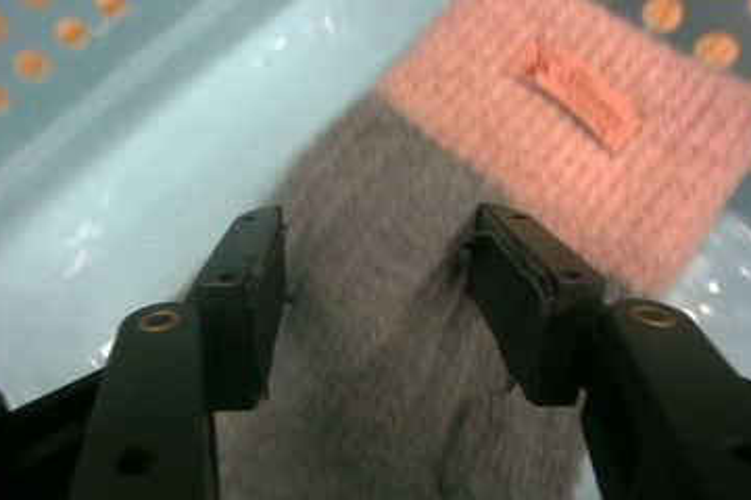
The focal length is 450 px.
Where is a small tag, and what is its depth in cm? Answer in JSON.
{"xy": [580, 94], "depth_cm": 10.4}
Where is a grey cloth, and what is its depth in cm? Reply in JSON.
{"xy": [368, 344], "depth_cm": 10.1}
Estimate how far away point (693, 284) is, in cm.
13.1
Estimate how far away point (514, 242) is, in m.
0.082
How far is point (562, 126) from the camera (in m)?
0.104
